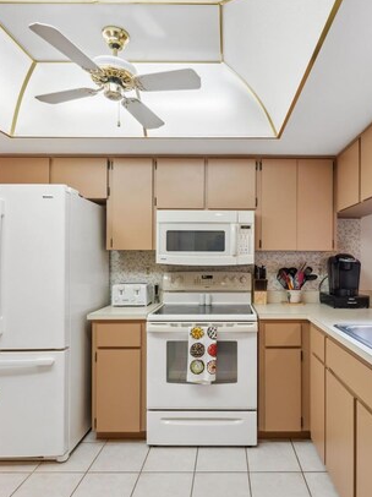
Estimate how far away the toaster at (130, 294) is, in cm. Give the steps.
Edges: (110, 294), (154, 294)
Physical size ≈ 35.6 cm
Apparent size = 154 − 110 = 44 px
Focal length ≈ 320 px
Distance from the camera = focal length × physical size / apparent size = 320 × 35.6 / 44 = 258.9 cm
